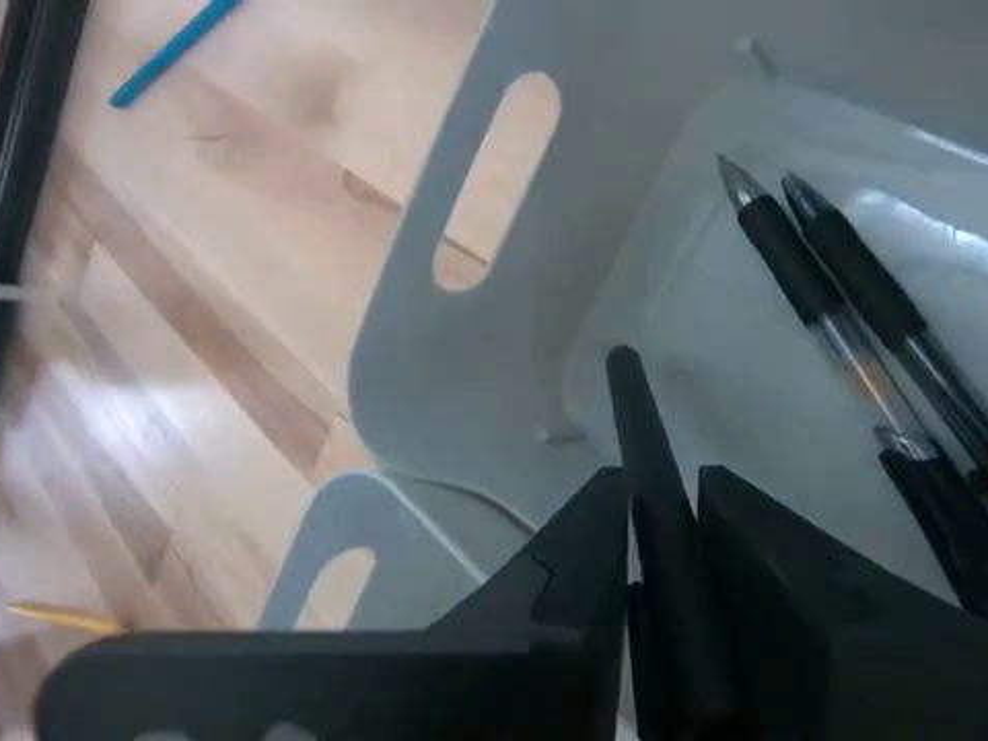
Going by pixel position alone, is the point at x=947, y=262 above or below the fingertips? above
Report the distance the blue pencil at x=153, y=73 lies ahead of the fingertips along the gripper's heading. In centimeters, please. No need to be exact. 33 centimeters
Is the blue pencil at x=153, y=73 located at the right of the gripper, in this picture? nope
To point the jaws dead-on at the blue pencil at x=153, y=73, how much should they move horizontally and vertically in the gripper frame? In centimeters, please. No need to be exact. left 27 centimeters, up 8 centimeters
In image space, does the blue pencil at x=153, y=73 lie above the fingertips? yep
